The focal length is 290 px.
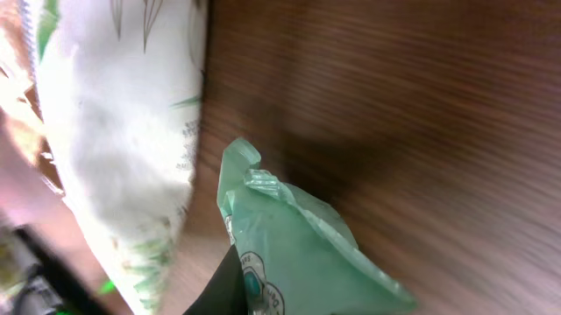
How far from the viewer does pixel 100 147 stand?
10.4 centimetres

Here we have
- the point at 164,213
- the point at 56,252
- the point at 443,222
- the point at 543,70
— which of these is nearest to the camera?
the point at 543,70

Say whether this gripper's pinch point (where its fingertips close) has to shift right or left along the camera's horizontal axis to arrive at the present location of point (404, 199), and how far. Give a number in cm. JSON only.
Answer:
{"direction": "right", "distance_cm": 4.1}

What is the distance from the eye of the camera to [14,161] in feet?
1.163

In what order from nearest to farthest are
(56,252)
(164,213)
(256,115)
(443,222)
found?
(443,222)
(256,115)
(164,213)
(56,252)

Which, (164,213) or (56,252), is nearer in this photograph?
(164,213)

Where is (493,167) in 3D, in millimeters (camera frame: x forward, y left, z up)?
(74, -57, -3)

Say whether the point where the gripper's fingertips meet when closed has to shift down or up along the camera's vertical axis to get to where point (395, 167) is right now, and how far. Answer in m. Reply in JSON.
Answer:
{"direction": "up", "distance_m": 0.031}

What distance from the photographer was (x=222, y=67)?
0.113 metres

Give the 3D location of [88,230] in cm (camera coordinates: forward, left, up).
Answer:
(11.9, 8.0, -3.1)

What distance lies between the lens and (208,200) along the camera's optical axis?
0.499 ft

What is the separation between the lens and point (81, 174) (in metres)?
0.105

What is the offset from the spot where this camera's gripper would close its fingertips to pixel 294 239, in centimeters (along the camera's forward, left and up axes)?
(-2.5, -0.4, 1.5)

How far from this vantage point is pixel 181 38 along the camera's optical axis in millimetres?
93

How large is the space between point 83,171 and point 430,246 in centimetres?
12.5

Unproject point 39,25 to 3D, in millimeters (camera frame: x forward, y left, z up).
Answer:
(75, 63, 35)

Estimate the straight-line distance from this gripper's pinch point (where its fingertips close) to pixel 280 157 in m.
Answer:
0.039

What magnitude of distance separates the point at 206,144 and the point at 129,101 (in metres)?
0.044

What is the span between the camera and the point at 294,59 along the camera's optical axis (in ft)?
0.311

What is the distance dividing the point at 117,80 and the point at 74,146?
0.097ft

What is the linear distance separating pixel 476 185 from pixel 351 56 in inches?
1.99

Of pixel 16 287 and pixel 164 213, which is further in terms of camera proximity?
pixel 16 287

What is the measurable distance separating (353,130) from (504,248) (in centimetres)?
5.4

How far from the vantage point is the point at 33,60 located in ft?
0.268

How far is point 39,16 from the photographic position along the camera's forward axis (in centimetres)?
7.4

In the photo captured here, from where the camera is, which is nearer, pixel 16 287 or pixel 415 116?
pixel 415 116

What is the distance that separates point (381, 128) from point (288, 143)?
3.5cm
